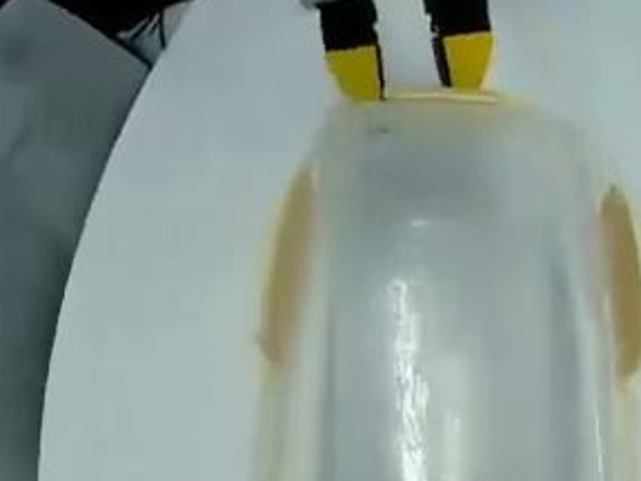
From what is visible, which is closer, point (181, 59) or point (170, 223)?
point (170, 223)

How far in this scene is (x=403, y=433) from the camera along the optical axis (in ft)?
0.53

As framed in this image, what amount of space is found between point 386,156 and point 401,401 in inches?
5.20

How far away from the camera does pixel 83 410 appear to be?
0.23m

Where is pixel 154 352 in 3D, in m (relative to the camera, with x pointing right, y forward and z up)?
(-0.092, 0.239, -0.055)

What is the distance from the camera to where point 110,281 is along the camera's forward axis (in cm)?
27.7

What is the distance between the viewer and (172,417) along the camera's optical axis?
0.22 m

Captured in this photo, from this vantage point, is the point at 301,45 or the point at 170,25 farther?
the point at 170,25

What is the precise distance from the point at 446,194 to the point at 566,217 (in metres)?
0.06

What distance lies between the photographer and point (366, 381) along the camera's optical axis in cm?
18.1

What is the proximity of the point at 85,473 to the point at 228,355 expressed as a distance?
0.11 meters

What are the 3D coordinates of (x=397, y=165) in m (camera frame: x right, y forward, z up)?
(0.038, 0.243, 0.040)

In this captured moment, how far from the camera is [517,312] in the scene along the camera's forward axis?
18.3 cm

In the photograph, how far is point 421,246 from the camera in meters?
0.21

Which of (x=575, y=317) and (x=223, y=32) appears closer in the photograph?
(x=575, y=317)

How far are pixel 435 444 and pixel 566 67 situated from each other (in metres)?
0.28

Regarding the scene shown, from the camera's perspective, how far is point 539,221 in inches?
8.26

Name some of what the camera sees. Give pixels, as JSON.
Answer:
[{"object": "clear food container", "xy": [448, 352]}]
